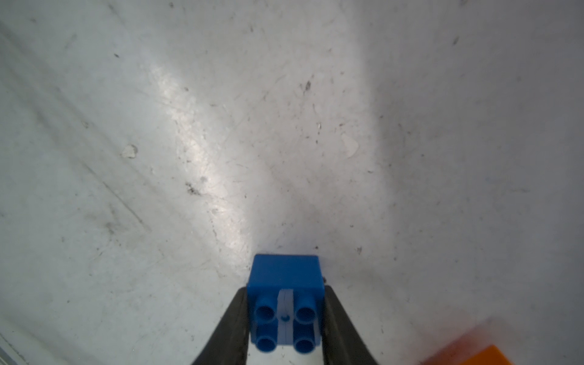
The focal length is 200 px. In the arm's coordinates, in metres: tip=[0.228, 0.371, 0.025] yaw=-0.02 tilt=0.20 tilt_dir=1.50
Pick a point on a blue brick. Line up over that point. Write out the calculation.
Blue brick: pixel (284, 285)
Spot straight below the gripper: (288, 299)
Offset right in the image ≈ -0.001 m
Offset up in the image ≈ 0.013 m
Image right, in the arm's axes = (cos(yaw), sin(yaw)) = (cos(-0.02), sin(-0.02)) = (1.000, -0.020)
Image up, in the arm's axes = (-sin(yaw), cos(yaw)) = (0.020, 1.000)
Move = offset right × image right + offset up × image up = -0.001 × (1.000, -0.020) + 0.013 × (0.020, 1.000) = (-0.001, 0.013) m
Goal = tip + move = (0.228, 0.371) + (-0.001, 0.013) = (0.227, 0.384) m
Distance to move = √((-0.001)² + 0.013²) = 0.013 m
Lined up before the move (within 0.02 m)? 0.013 < 0.02, so yes
